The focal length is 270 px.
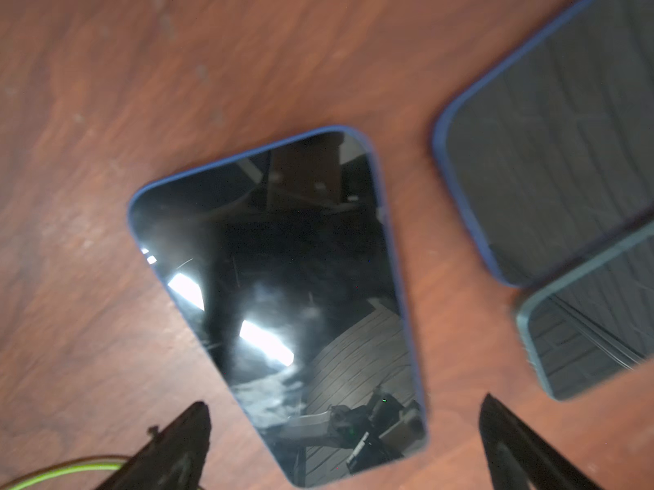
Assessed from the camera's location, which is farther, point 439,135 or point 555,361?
point 555,361

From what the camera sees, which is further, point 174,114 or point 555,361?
point 555,361

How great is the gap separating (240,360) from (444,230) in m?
0.095

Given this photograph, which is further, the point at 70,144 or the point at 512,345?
the point at 512,345

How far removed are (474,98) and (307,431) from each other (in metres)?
0.148

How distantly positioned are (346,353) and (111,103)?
0.369ft

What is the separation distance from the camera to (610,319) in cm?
12.5

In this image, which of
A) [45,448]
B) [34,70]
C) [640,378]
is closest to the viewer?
[34,70]

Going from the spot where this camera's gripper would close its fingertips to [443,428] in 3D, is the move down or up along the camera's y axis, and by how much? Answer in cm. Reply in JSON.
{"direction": "down", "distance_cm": 4.3}

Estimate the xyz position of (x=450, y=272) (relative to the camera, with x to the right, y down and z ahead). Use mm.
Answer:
(52, 11, 112)

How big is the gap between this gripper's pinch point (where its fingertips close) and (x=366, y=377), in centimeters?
3.4

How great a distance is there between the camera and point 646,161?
96 mm

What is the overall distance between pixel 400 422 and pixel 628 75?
6.36 inches

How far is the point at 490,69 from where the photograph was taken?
8.7cm

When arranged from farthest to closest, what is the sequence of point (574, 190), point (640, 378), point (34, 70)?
1. point (640, 378)
2. point (574, 190)
3. point (34, 70)

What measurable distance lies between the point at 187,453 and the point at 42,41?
0.110 meters

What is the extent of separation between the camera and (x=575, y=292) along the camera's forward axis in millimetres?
117

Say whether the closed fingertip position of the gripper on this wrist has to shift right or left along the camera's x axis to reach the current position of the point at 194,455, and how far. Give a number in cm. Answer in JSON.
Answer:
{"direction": "left", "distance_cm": 4.7}

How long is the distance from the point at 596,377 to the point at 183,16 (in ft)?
0.768

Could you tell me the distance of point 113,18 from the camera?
0.076 meters

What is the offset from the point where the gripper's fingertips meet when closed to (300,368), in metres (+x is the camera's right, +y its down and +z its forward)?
(-0.018, -0.003, 0.025)

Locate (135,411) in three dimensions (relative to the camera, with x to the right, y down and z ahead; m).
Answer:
(-0.080, 0.066, 0.120)

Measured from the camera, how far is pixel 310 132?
0.288ft

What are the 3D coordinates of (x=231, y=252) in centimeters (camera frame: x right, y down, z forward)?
(-3.3, 0.3, 9.8)

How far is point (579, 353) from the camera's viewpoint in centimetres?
13.2

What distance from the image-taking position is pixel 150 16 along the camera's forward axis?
7.7cm

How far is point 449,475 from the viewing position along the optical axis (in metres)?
0.162
